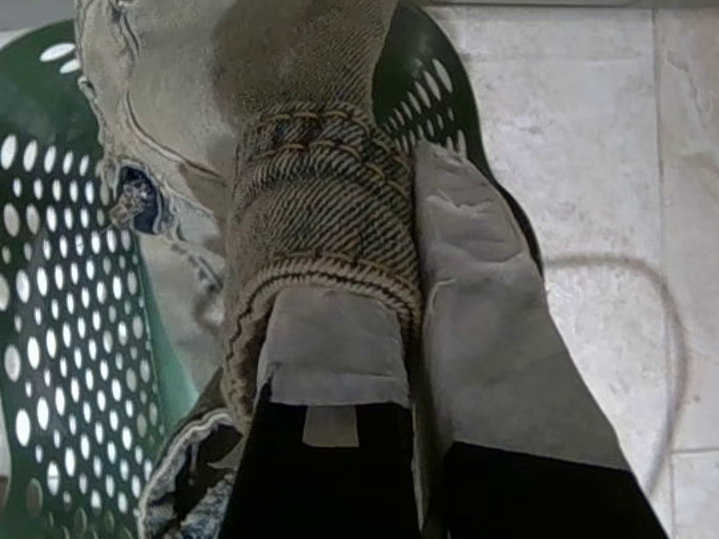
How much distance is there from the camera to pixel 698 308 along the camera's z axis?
0.75m

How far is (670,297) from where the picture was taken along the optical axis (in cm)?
74.5

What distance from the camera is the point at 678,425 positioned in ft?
2.49

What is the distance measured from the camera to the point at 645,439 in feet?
2.50
